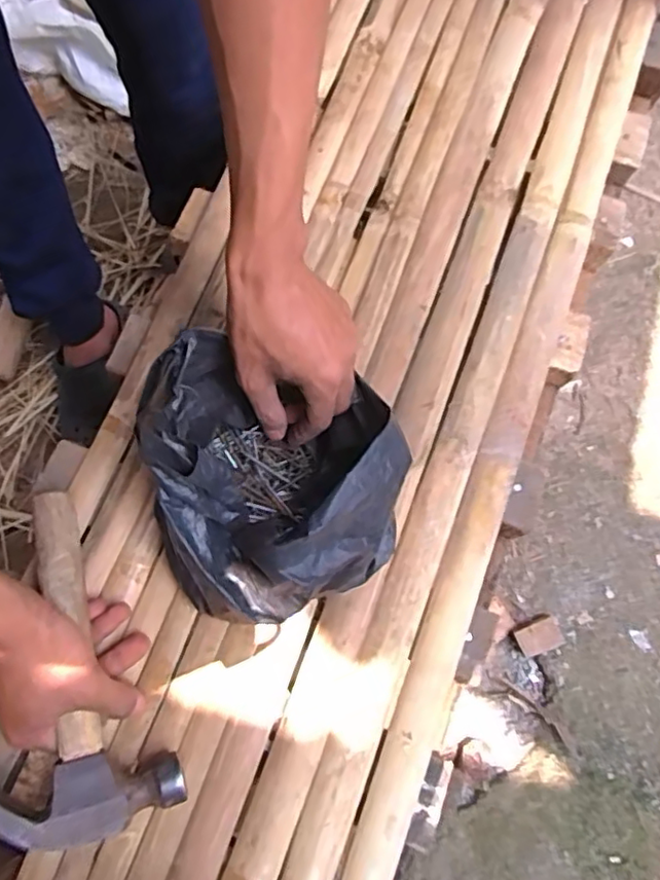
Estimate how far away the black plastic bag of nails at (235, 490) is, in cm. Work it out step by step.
Edge pixels: (219, 331), (221, 619)
Actual size: about 18.8 cm
Size in pixels = sqrt((221 - 219)^2 + (619 - 331)^2) = 288 px
Focal length: about 640 px
Depth = focal length * actual size / size in pixels = 640 * 18.8 / 288 = 41.8 cm
